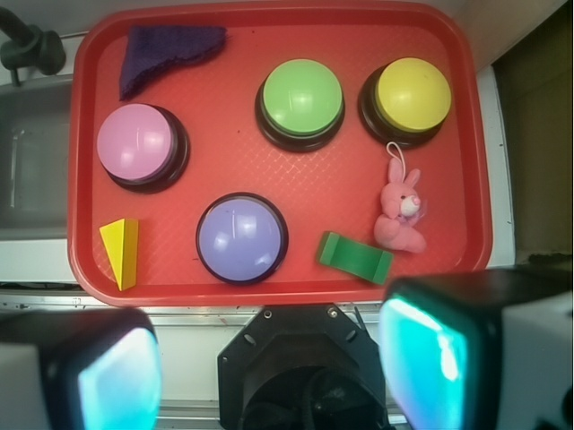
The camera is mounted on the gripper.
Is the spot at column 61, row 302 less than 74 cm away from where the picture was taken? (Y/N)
Y.
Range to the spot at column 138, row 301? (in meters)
0.282 m.
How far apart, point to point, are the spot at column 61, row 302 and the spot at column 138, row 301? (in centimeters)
10.3 cm.
